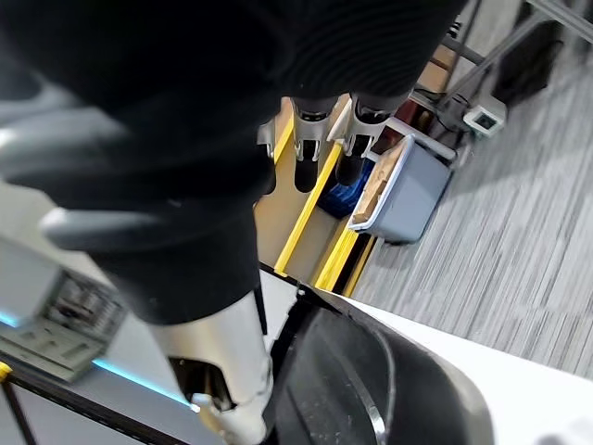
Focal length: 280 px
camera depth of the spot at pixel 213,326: 68 millimetres
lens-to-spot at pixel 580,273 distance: 659 millimetres
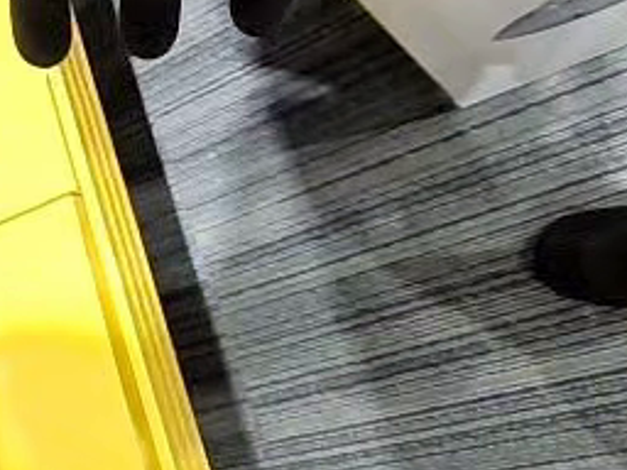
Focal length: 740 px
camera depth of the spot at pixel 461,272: 581 millimetres
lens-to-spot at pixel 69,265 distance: 429 millimetres
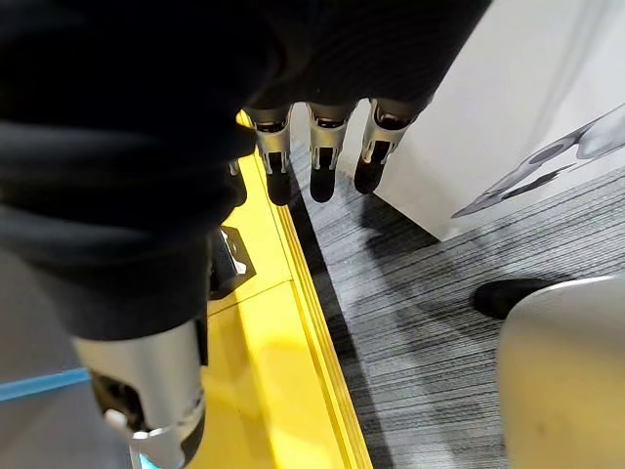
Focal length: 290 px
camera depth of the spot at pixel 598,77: 156 millimetres
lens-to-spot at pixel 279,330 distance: 459 millimetres
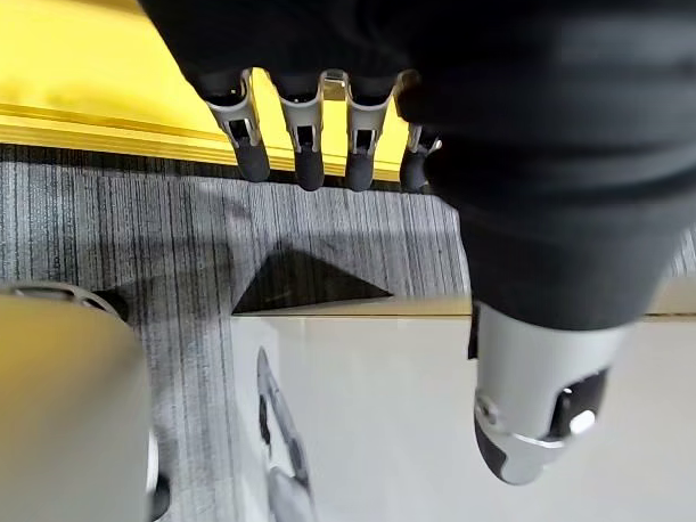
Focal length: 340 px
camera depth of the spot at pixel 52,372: 115 millimetres
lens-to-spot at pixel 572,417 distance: 70 millimetres
